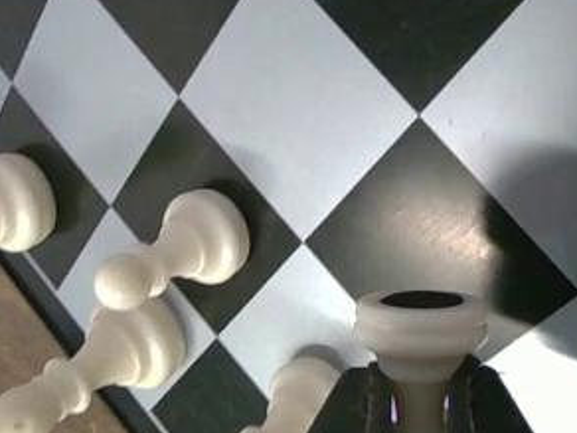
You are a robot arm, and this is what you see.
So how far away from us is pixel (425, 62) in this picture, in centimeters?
approximately 9.9 cm
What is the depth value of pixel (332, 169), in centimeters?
approximately 11.5 cm
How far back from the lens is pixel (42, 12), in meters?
approximately 0.143 m
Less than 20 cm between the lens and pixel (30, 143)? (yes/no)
yes
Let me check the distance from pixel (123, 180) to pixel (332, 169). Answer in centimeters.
approximately 4.8 cm
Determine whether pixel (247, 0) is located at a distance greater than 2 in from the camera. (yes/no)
yes
